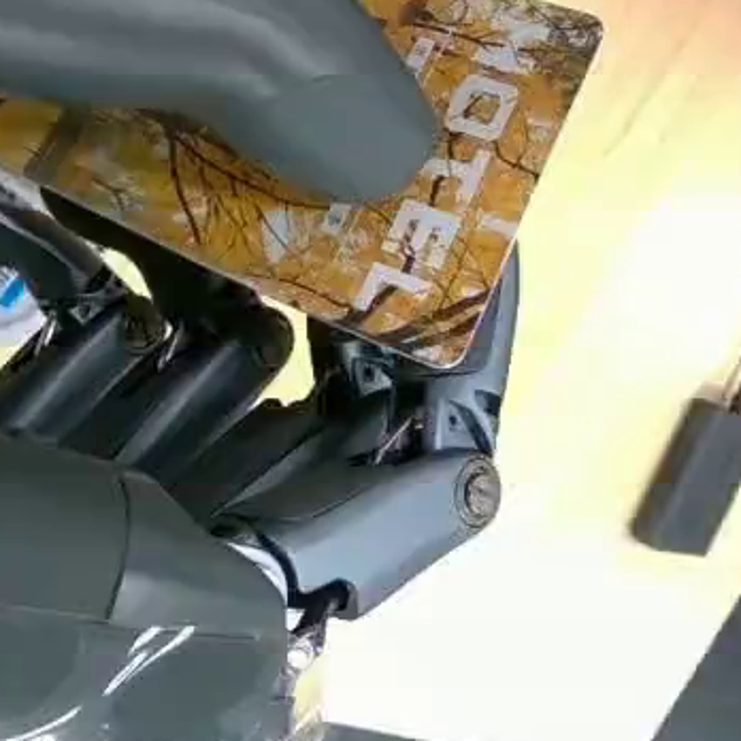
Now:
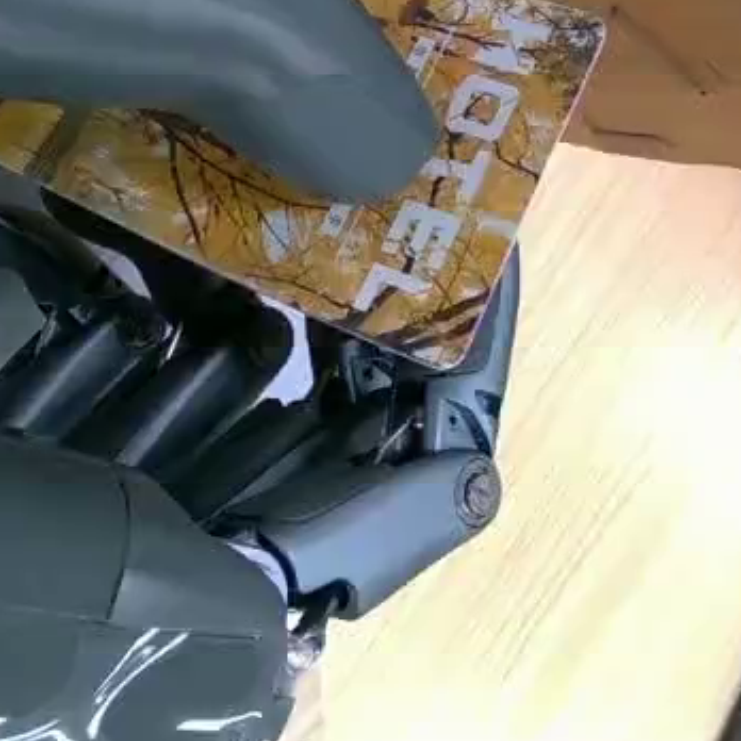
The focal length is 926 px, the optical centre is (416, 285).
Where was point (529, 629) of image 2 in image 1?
hidden
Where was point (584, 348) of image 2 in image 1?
hidden
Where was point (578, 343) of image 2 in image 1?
hidden
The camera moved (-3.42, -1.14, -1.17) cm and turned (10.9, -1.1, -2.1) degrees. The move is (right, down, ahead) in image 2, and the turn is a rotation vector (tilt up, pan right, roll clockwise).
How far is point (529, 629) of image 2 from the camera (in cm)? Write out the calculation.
In image 1: hidden, so can't triangulate
Depth by eye ≈ 33.7 cm
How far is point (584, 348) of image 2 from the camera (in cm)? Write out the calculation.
In image 1: hidden, so can't triangulate
Depth by eye ≈ 31.9 cm
